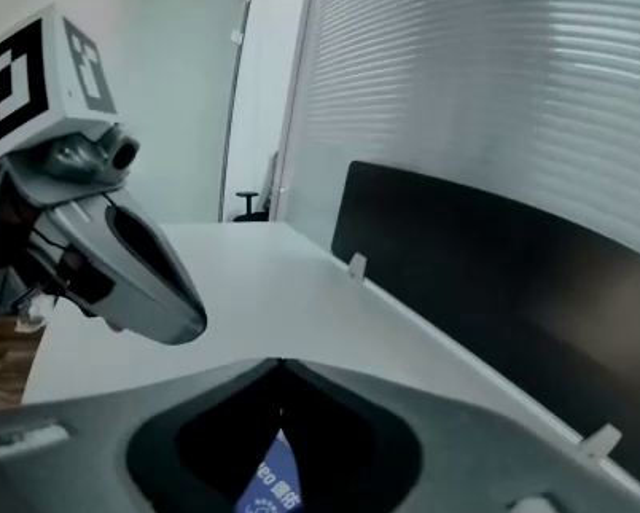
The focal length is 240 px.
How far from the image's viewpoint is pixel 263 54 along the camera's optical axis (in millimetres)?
1245

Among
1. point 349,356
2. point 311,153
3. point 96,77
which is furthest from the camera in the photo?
point 311,153

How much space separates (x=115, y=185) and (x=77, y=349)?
242 mm

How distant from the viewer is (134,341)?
0.796 feet

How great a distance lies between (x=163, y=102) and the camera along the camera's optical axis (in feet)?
3.556

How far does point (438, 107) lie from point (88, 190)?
1.656 ft

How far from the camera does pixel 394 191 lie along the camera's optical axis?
428 millimetres

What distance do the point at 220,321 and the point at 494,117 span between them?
520 mm

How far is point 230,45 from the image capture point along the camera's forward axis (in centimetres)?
107.9

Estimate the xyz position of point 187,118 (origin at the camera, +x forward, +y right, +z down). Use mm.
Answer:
(1186, -793, -839)

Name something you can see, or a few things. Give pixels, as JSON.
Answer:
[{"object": "blue lid", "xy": [265, 499]}]

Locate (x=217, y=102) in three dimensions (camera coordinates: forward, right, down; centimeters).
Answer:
(121.3, -60.8, -94.1)

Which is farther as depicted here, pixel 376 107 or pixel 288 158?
pixel 288 158

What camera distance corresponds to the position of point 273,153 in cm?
169.0

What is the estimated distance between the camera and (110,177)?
4.15 inches

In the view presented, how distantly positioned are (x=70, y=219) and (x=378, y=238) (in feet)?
1.503

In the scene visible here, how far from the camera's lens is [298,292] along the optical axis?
440 mm
